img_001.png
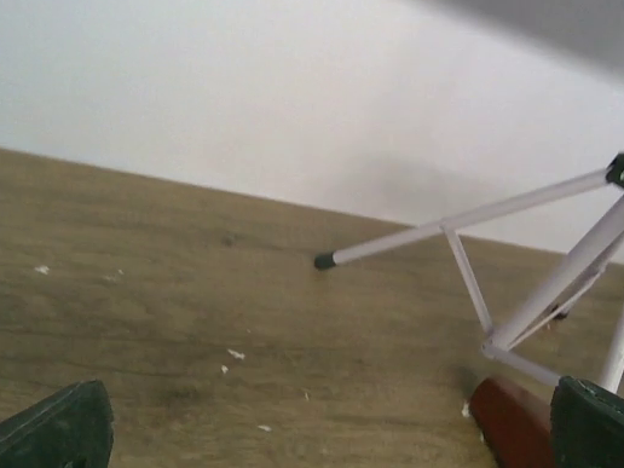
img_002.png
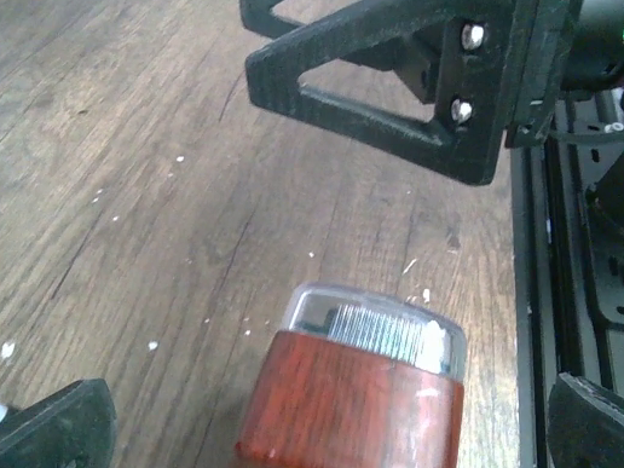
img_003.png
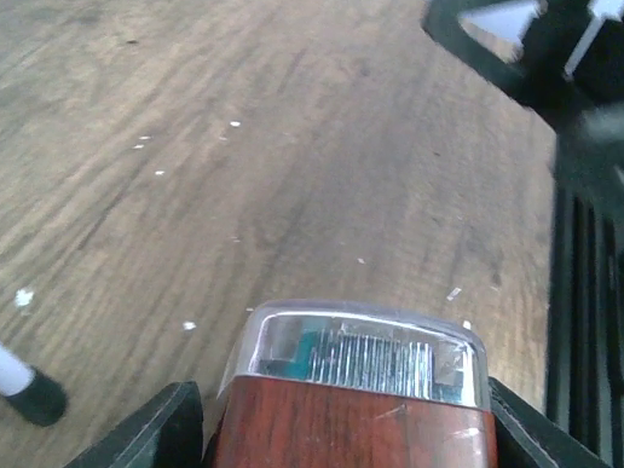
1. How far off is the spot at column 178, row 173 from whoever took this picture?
Approx. 0.314 m.
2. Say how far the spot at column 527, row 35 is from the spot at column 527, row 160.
Approx. 0.240 m.
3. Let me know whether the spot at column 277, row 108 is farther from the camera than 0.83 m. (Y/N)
N.
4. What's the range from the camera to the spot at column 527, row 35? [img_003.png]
Approx. 0.205 m.
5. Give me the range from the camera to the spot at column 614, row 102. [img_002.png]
Approx. 0.435 m.
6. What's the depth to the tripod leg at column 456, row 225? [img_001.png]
Approx. 0.442 m.
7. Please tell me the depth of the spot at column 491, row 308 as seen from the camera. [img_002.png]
Approx. 0.316 m.
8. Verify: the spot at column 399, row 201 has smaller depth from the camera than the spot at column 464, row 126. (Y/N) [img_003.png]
Y.
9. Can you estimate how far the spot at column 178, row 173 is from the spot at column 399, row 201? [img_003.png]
Approx. 0.159 m.
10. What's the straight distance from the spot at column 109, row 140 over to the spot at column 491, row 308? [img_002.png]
Approx. 0.321 m.
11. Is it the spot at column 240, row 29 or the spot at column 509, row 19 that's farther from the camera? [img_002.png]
The spot at column 240, row 29.
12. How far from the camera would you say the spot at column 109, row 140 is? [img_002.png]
Approx. 0.389 m.
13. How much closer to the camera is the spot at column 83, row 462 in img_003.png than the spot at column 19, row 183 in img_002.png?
0.300 m.
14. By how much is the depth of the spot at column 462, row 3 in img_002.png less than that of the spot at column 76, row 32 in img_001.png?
0.330 m.
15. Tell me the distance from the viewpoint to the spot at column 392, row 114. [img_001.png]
Approx. 0.557 m.
